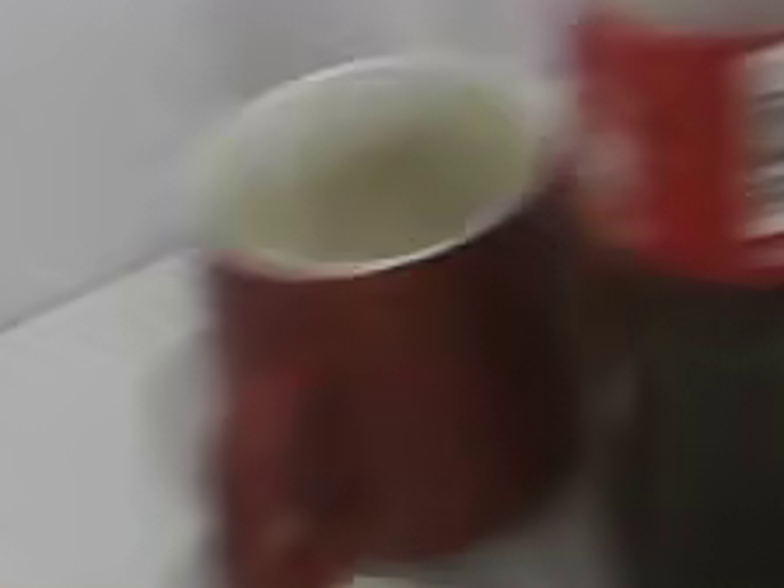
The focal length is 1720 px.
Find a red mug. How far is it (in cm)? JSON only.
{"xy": [379, 197], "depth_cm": 37.9}
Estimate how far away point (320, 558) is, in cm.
36.0
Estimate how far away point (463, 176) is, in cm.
37.0
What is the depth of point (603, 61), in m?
0.253
